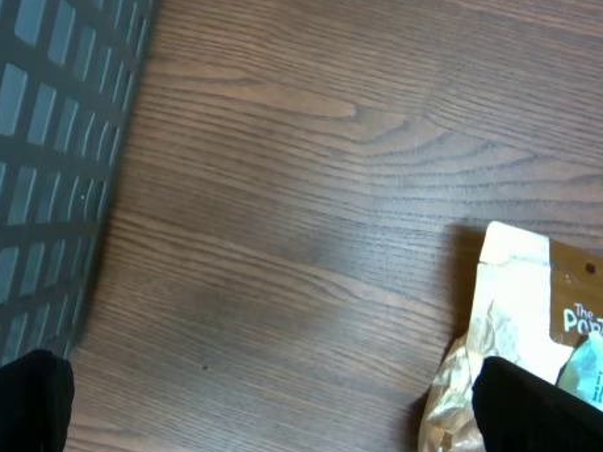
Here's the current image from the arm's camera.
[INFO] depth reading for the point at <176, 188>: 12.3 inches.
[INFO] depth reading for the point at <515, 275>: 10.7 inches.
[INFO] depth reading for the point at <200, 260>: 12.4 inches.
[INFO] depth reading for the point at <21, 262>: 7.5 inches.
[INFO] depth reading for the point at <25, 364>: 3.1 inches.
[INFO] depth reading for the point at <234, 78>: 12.3 inches.
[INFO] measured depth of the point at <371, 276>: 12.5 inches.
